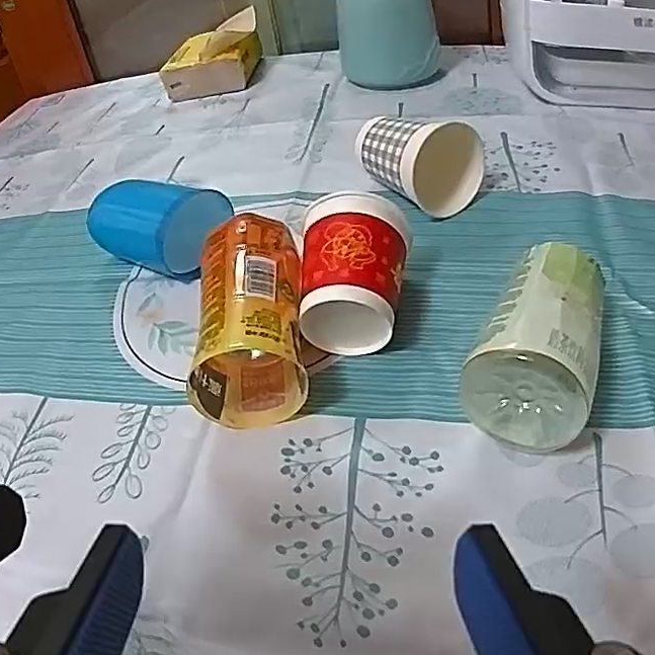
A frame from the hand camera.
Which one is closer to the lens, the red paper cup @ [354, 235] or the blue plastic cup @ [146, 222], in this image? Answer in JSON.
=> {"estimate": "red paper cup"}
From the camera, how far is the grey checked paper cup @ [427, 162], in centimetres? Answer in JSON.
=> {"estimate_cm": 41.7}
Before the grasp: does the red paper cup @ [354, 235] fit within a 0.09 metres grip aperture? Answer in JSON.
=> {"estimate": true}
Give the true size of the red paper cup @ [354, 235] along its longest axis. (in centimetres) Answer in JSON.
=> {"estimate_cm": 9.5}
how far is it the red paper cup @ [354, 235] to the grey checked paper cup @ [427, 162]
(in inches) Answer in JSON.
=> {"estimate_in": 4.6}
